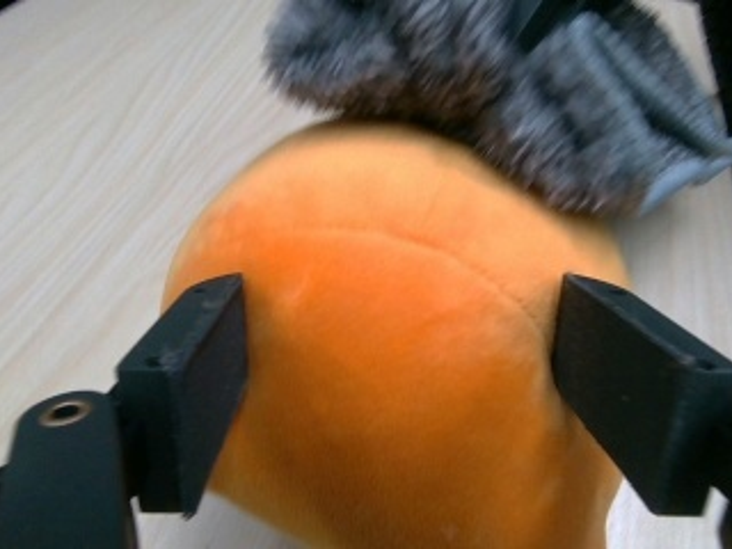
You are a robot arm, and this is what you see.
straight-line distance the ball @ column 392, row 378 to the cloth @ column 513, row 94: 0.068 m
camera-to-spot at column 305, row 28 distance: 0.105 m
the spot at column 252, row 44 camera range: 0.370 m
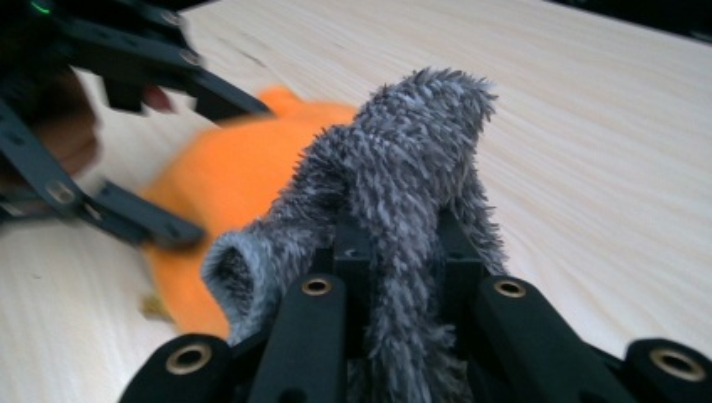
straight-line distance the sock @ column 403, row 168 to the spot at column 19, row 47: 0.156 m
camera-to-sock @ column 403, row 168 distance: 0.078 m
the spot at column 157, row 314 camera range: 0.193 m
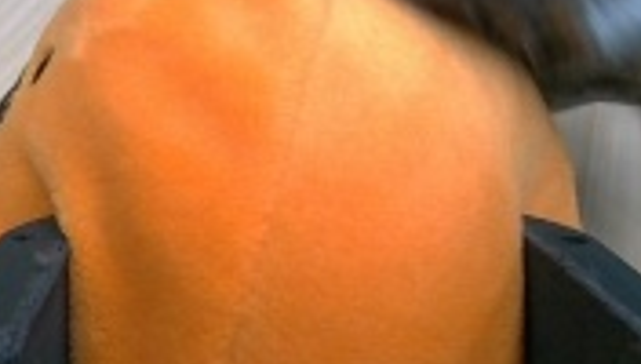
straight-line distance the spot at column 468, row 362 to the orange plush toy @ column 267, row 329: 0.023 m
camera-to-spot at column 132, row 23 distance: 0.085 m
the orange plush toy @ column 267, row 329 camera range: 0.078 m
